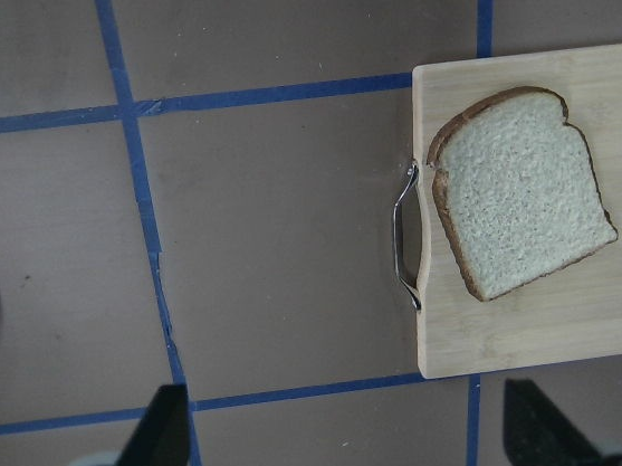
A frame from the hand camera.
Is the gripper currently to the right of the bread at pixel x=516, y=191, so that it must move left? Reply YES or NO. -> NO
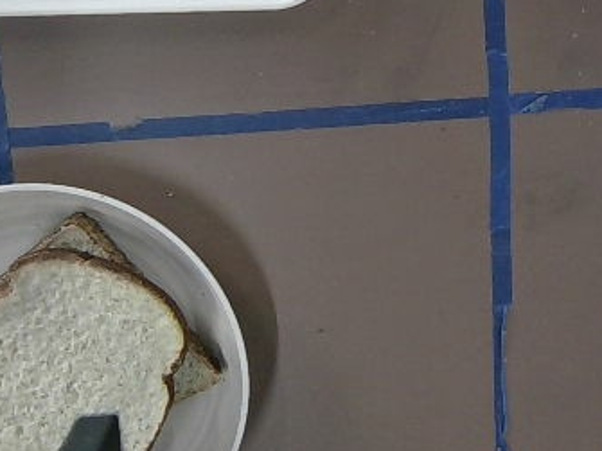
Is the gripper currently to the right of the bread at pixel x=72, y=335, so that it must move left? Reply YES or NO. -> YES
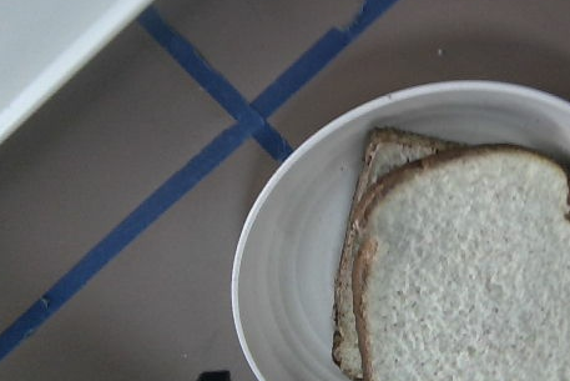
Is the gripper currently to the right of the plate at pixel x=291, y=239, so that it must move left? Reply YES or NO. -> YES
